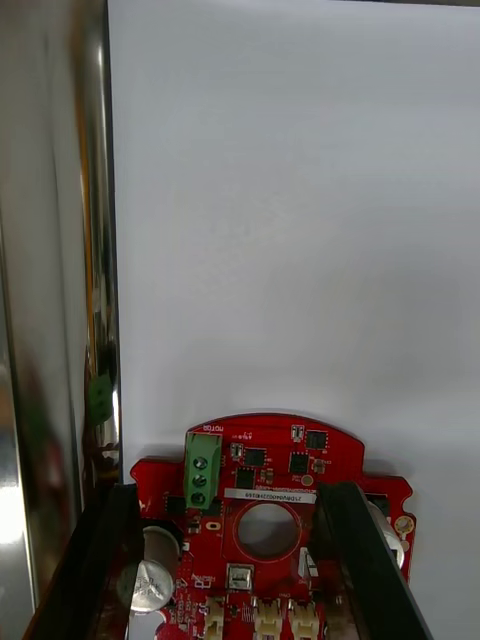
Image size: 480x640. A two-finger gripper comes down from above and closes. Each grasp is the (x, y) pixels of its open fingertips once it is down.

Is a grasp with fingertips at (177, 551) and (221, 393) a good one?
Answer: No

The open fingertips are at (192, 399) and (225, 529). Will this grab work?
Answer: Yes

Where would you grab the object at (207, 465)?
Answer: [[145, 454], [256, 473]]

